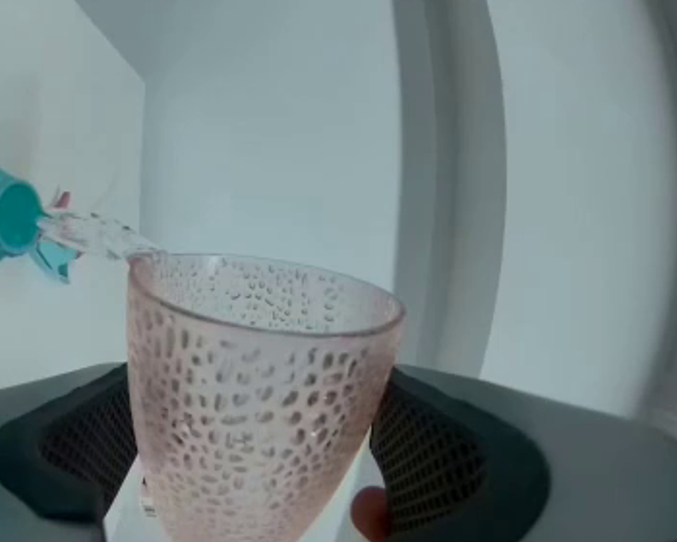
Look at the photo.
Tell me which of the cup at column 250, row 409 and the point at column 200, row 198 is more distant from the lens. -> The point at column 200, row 198.
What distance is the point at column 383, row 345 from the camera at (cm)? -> About 7.1 cm.
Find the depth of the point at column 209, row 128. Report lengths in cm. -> About 50.4 cm.
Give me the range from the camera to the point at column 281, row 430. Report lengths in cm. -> About 6.0 cm.
